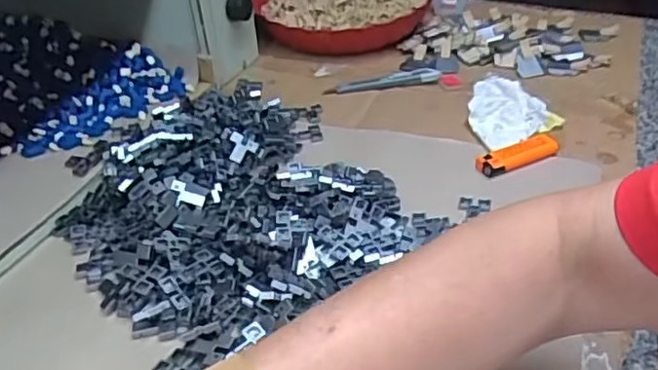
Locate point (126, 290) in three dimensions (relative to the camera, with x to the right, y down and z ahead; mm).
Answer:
(-146, 77, 471)

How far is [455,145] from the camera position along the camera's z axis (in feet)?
1.99

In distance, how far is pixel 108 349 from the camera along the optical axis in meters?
0.45

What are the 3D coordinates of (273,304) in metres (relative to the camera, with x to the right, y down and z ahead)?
(-0.038, 0.083, 0.442)

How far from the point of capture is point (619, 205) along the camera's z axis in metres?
0.29

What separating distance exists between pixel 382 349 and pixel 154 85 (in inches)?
18.86

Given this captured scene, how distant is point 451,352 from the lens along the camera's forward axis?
0.31 meters

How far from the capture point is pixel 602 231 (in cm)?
30.8

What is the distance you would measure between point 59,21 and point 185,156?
0.31 metres

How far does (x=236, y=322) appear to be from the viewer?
44.3 cm

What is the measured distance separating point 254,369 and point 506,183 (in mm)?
334

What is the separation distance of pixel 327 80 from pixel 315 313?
45.7 centimetres

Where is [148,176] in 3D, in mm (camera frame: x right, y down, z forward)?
(-152, -7, 553)

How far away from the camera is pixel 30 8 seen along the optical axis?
2.452 feet

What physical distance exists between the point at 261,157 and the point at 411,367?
33.6cm

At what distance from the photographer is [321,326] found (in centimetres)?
31.3

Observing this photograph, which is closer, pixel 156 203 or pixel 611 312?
pixel 611 312

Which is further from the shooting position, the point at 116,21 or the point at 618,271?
the point at 116,21

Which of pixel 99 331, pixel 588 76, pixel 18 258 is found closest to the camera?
pixel 99 331

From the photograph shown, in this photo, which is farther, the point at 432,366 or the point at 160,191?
the point at 160,191

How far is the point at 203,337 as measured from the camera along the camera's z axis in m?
0.43

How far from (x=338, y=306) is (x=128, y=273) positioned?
22.1 cm

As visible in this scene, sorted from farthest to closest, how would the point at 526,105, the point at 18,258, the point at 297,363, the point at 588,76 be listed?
the point at 588,76
the point at 526,105
the point at 18,258
the point at 297,363
